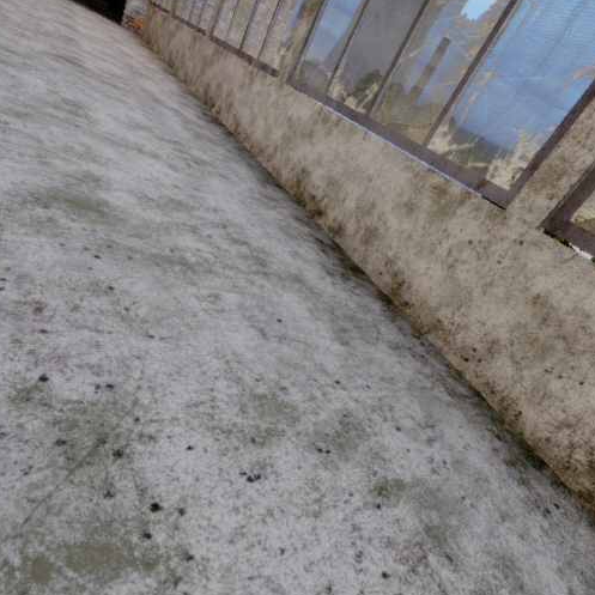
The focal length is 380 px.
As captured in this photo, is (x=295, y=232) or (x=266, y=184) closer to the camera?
(x=295, y=232)

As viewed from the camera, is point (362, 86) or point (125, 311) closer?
point (125, 311)

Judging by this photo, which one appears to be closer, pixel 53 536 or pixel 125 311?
pixel 53 536

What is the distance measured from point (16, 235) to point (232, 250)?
1006 mm

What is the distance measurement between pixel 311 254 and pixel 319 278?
13.7 inches

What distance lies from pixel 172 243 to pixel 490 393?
179cm

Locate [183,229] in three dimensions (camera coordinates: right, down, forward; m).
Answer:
(-0.61, -0.36, 2.04)

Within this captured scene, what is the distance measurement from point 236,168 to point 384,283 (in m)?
1.89

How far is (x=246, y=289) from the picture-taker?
182cm

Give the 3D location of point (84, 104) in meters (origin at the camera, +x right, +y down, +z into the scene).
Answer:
(-1.72, -1.55, 3.07)

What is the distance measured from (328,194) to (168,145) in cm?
141

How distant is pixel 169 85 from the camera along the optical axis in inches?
236

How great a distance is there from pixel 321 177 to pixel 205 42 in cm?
468

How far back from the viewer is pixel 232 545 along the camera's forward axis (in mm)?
824

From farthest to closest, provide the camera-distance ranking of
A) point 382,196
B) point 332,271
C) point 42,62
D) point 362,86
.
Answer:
point 362,86 → point 42,62 → point 382,196 → point 332,271

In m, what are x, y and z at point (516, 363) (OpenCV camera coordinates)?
(1.08, 0.33, 1.96)

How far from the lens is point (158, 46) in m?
9.17

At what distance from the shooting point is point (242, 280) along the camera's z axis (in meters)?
1.87

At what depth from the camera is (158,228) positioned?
191 cm

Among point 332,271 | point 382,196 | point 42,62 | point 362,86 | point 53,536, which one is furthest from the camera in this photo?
point 362,86

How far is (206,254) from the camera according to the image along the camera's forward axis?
192 centimetres

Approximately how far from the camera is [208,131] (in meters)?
4.50

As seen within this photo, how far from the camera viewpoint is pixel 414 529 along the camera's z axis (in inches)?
43.6
